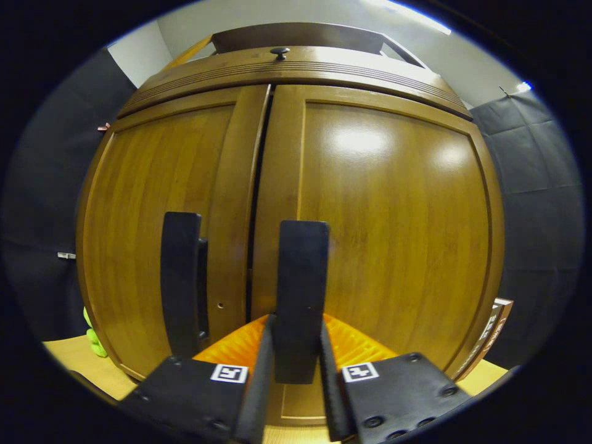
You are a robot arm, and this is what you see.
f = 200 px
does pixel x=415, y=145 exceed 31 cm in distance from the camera No.
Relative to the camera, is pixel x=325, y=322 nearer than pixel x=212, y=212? Yes.
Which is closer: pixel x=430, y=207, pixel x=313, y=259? pixel x=313, y=259
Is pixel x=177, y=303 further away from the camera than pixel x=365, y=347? Yes.
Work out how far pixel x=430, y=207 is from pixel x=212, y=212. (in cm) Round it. 19
